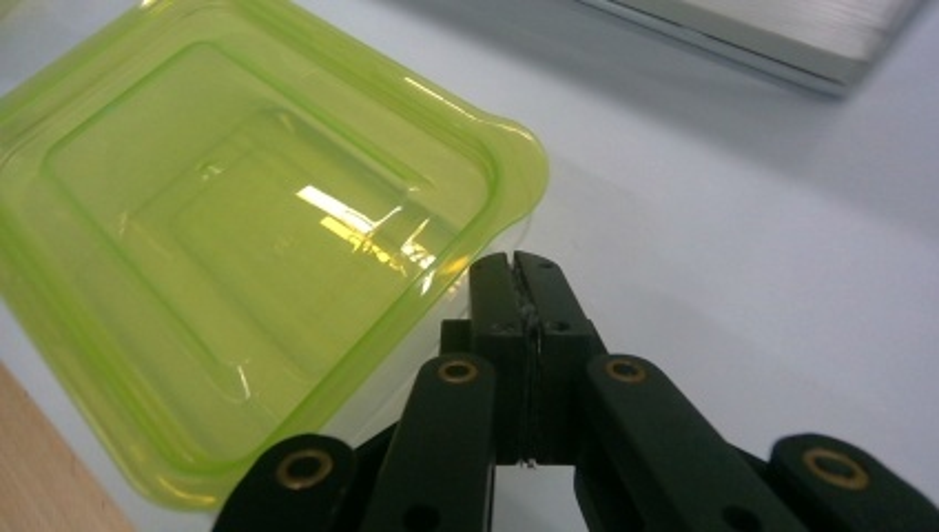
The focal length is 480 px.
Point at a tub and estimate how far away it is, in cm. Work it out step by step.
Pixel: (222, 275)
Endpoints: (44, 357), (433, 85)
Size in pixels = √((433 - 44)² + (357 - 85)²) = 475 px
True size ≈ 17.2 cm
Depth = focal length × true size / size in pixels = 480 × 17.2 / 475 = 17.4 cm
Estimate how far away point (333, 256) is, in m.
0.169
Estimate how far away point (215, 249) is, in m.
0.175
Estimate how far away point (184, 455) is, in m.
0.137
